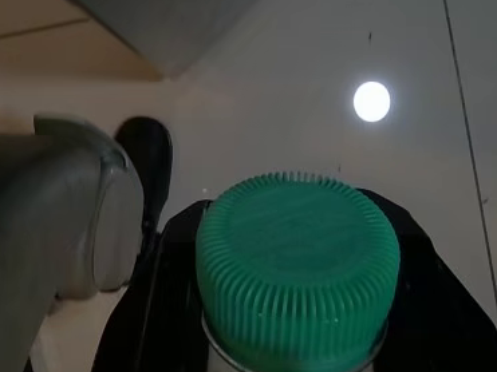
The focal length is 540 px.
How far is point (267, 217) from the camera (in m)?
0.076
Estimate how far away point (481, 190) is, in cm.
65.6
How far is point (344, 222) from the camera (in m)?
0.074
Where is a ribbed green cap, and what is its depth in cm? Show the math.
Location: (295, 250)
Edge pixels: (197, 277), (397, 277)
Apparent span = 397 − 197 = 200 px
Real span ≈ 2.6 cm
Depth = focal length × real span / apparent span = 540 × 2.6 / 200 = 7.0 cm
